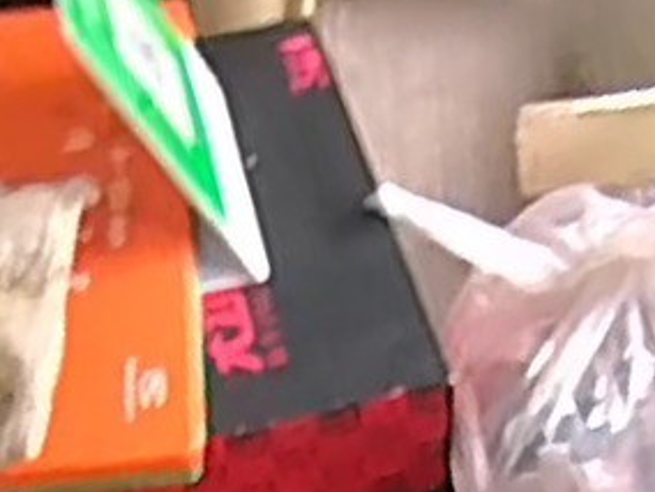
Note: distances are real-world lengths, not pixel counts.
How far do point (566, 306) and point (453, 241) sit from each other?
2.45 inches

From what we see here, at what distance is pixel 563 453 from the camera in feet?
2.109

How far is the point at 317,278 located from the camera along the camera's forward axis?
2.212 feet

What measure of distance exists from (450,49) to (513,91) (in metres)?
0.048

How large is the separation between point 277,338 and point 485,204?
0.375 meters

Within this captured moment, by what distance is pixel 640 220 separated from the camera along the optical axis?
2.349 feet

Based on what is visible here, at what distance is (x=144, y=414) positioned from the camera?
60.6 cm

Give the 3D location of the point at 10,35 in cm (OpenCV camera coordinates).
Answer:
(-13.1, -8.7, 71.7)

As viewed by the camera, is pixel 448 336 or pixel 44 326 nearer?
pixel 44 326

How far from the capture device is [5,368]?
581 millimetres

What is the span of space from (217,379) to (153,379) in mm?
34

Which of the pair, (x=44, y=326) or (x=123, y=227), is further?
(x=123, y=227)

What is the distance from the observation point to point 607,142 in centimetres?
85.8

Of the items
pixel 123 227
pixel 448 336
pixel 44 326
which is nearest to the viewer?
pixel 44 326

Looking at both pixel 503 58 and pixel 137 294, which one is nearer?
pixel 137 294

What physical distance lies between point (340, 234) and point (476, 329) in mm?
77

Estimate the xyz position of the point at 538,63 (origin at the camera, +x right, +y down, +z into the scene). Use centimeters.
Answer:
(13.4, -11.5, 107.0)

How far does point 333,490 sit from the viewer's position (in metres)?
0.668

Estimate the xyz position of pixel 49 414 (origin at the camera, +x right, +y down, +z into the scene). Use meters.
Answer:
(-0.097, 0.059, 0.597)

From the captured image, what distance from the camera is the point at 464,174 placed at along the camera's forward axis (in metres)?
1.006

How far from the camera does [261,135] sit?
717mm

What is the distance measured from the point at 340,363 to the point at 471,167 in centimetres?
38.5

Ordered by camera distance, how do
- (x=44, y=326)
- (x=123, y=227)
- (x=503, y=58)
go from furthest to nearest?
(x=503, y=58) → (x=123, y=227) → (x=44, y=326)
